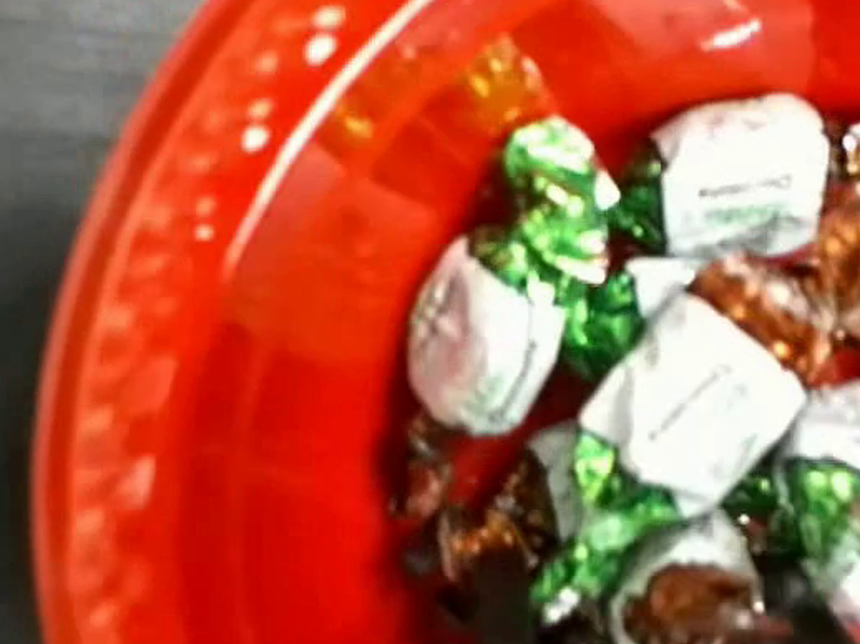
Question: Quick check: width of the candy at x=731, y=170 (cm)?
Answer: 2.5 cm

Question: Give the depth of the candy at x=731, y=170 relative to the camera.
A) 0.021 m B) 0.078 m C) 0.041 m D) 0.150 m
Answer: D

